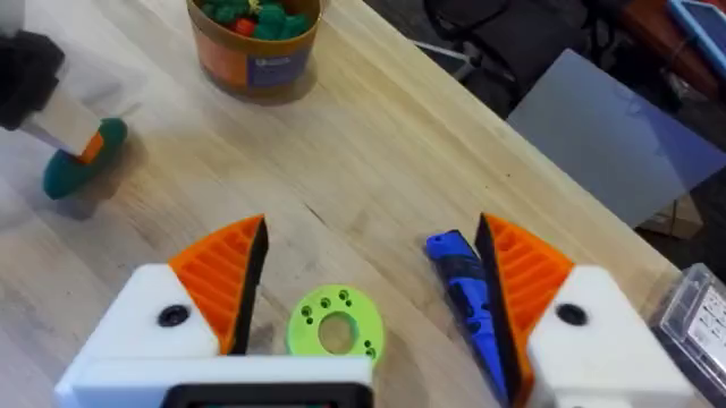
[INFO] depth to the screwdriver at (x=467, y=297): 413 mm
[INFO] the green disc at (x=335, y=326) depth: 382 mm
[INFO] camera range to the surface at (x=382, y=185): 487 mm
